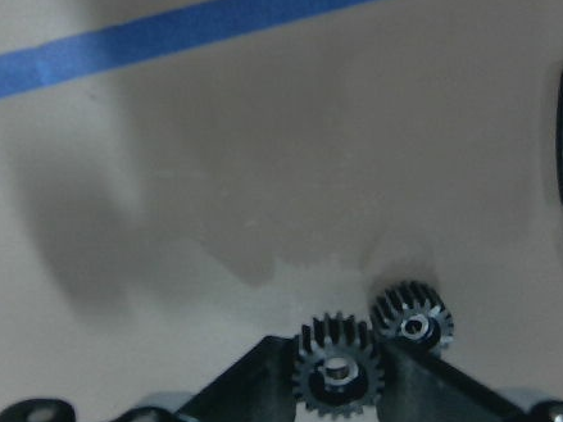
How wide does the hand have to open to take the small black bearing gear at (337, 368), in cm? 1.9
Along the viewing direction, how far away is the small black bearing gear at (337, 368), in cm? 14.1
